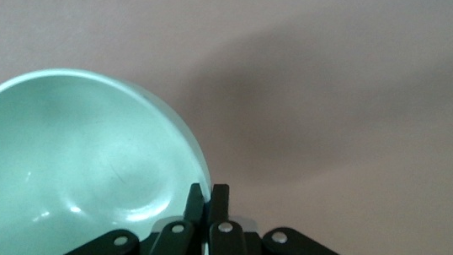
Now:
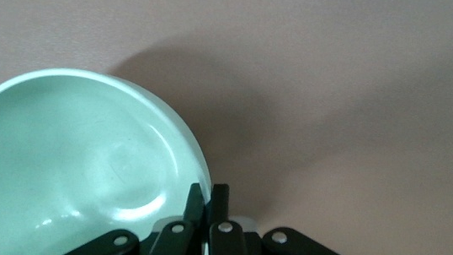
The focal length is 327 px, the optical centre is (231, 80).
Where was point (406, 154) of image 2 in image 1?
[261, 168]
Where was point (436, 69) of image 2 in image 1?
[283, 116]
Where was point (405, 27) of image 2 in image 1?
[265, 87]
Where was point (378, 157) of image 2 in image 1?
[243, 167]
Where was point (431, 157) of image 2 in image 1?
[277, 172]
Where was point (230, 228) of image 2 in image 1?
on the gripper
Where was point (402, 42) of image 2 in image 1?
[262, 96]
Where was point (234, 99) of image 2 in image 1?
hidden
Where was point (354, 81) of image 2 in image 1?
[230, 116]
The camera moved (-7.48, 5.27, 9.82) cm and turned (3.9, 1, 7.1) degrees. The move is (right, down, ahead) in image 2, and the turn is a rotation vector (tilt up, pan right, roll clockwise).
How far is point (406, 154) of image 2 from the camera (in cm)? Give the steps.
In image 1: (261, 168)
Lens distortion: small
Without the rotation = (261, 168) rotated by (-3.9, -1, -7.1) degrees = (268, 188)
Disparity in x = 268 - 406 = -138 px
Pixels from centre = 268 - 231 = 37 px
Depth = (focal length * move right - pixels from centre * move ahead) / disparity = (327 * (-7.48) - 37 * 9.82) / (-138) = (-2445.96 - 363.34) / (-138) = -2809.3 / (-138) = 20.4 cm
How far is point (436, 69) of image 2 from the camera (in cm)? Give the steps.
In image 1: (283, 116)
Lens distortion: small
Without the rotation = (283, 116) rotated by (-3.9, -1, -7.1) degrees = (283, 132)
Disparity in x = 283 - 436 = -153 px
Pixels from centre = 283 - 231 = 52 px
Depth = (focal length * move right - pixels from centre * move ahead) / disparity = (327 * (-7.48) - 52 * 9.82) / (-153) = (-2445.96 - 510.64) / (-153) = -2956.6 / (-153) = 19.3 cm
